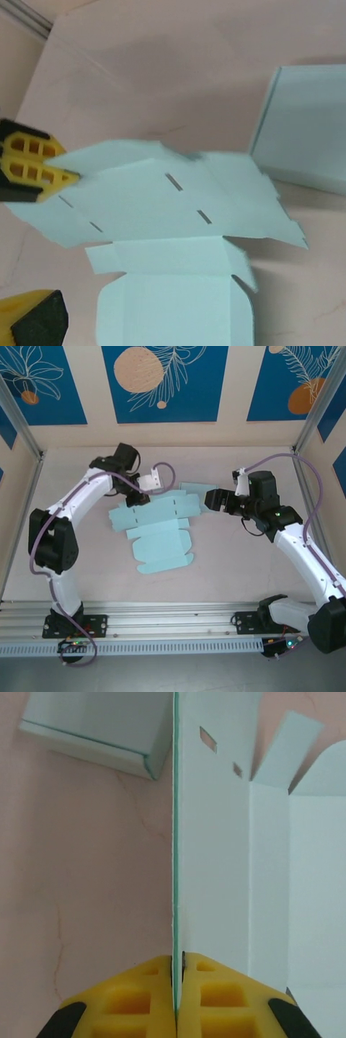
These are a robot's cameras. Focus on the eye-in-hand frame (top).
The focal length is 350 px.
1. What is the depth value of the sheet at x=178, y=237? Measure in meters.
0.33 m
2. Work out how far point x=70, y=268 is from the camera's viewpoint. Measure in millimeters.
487 mm
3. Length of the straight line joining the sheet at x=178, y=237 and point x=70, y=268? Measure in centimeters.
22 cm
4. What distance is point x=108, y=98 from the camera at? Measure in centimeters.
57 cm
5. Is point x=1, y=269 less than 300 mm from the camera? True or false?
False
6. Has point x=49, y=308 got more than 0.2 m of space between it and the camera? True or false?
False
